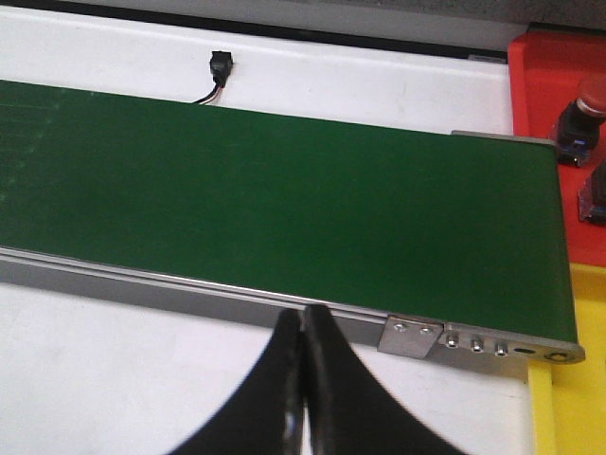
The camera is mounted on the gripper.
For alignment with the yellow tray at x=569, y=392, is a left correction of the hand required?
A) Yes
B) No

B

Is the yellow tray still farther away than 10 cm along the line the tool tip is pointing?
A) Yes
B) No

A

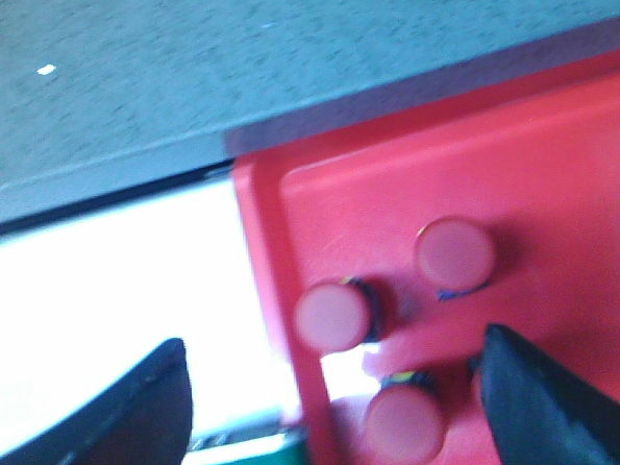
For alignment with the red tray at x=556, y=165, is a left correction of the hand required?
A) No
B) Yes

A

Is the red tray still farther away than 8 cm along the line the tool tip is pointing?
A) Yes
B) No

A

